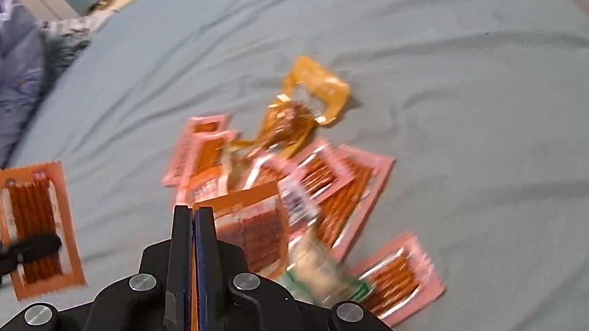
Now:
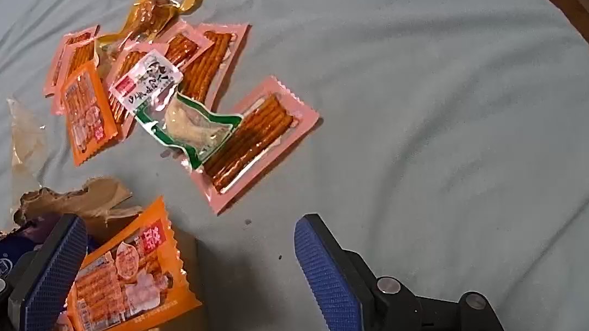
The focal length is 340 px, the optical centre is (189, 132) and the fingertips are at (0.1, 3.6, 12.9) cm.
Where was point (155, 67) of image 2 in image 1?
[290, 196]
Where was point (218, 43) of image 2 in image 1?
[358, 179]
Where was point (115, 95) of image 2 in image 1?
[244, 215]
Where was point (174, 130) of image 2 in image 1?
[302, 273]
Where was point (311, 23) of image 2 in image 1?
[455, 172]
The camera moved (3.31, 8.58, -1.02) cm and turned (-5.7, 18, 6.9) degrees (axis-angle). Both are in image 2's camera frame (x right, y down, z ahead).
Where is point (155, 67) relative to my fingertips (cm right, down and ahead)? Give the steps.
Same point in image 1: (290, 196)
Lens distortion: small
Without the rotation = (290, 196) rotated by (5.7, -18, -6.9) degrees = (185, 154)
Disparity in y = 154 - 67 = 87 px
Pixels from centre = 154 - 132 = 22 px
Depth = (focal length * move down - pixels from centre * move ahead) / disparity = (340 * 8.58 - 22 * (-1.02)) / 87 = (2917.2 - (-22.44)) / 87 = 2939.64 / 87 = 33.8 cm
Right of the camera = (x - centre x) * depth / focal length = (155 - 189) * 33.8 / 340 = -3.4 cm
Down from the camera = (y - centre y) * depth / focal length = (67 - 132) * 33.8 / 340 = -6.5 cm
From the fingertips = (right, down, depth) - fingertips = (-3.4, -6.5, 33.8) - (0.1, 3.6, 12.9) = (-3.5, -10.1, 20.9) cm
Would the fingertips close on that exact spot? no
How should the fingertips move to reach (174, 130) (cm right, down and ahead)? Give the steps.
Same point in image 1: (302, 273)
Lens distortion: too large to triangulate
Depth ~ 29.5 cm
Right of the camera = (x - centre x) * depth / focal length = (174 - 189) * 29.5 / 340 = -1.3 cm
Down from the camera = (y - centre y) * depth / focal length = (130 - 132) * 29.5 / 340 = -0.2 cm
From the fingertips = (right, down, depth) - fingertips = (-1.3, -0.2, 29.5) - (0.1, 3.6, 12.9) = (-1.4, -3.8, 16.6) cm
Would the fingertips close on that exact spot? no
